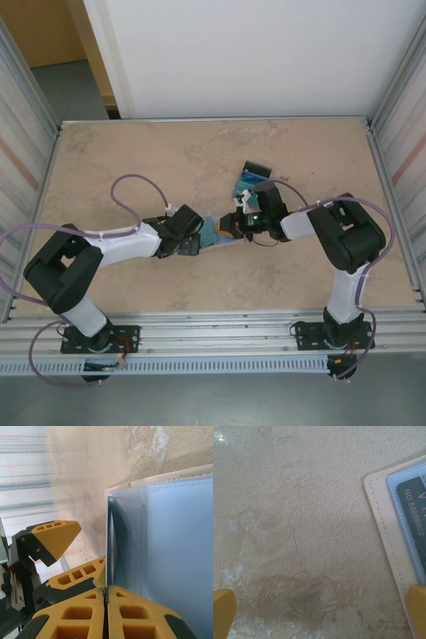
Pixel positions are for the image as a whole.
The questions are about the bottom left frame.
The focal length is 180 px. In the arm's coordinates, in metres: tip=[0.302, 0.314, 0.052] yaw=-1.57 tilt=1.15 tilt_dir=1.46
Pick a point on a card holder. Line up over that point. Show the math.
Card holder: pixel (178, 537)
Spot straight below the gripper: (159, 578)
Error right in the picture ~ 0.009 m
Error up in the picture ~ 0.030 m
Picture right, in the arm's axes = (cos(yaw), sin(yaw)) = (cos(-1.57), sin(-1.57)) = (0.001, -1.000)
Picture up, in the arm's axes = (-sin(yaw), cos(yaw)) = (1.000, 0.001)
Move = error right * picture right + error up * picture up = 0.009 * (0.001, -1.000) + 0.030 * (1.000, 0.001) = (0.030, -0.009) m
New position = tip + move = (0.302, 0.314) + (0.030, -0.009) = (0.332, 0.305) m
Distance to move = sqrt(0.030**2 + (-0.009)**2) = 0.031 m
Lined up before moving (within 0.02 m)? 0.031 >= 0.02, so no
